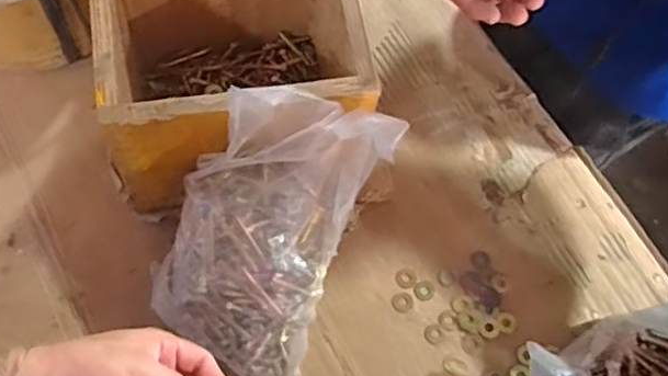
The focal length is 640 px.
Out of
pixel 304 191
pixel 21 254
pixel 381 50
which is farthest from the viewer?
pixel 381 50

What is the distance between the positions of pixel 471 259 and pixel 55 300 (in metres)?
0.400

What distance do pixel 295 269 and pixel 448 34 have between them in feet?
1.207

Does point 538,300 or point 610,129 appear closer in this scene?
point 538,300

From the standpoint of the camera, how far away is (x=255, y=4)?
626mm

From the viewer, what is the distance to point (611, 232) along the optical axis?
0.663 m

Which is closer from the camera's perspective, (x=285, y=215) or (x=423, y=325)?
(x=285, y=215)

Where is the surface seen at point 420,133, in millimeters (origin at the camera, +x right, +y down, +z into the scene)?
(88, -56, 679)

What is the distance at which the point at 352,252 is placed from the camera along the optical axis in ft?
2.036

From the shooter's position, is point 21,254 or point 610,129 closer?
point 21,254

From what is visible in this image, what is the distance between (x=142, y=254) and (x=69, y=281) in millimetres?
74

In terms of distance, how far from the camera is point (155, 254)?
0.589 m

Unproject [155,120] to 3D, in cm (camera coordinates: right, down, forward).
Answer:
(-13.1, -5.0, 46.2)

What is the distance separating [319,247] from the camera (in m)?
0.513

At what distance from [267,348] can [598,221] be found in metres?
0.363

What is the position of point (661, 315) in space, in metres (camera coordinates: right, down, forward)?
(0.294, 0.116, 0.603)

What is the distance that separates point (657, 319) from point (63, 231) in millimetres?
548

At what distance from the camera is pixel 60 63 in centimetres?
66.4

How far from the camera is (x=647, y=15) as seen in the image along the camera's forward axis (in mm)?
603

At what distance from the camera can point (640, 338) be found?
602mm

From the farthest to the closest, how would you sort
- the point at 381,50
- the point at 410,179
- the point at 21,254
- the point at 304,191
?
the point at 381,50 > the point at 410,179 > the point at 21,254 > the point at 304,191

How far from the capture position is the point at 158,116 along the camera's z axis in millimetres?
462

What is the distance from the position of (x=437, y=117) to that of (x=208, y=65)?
9.62 inches
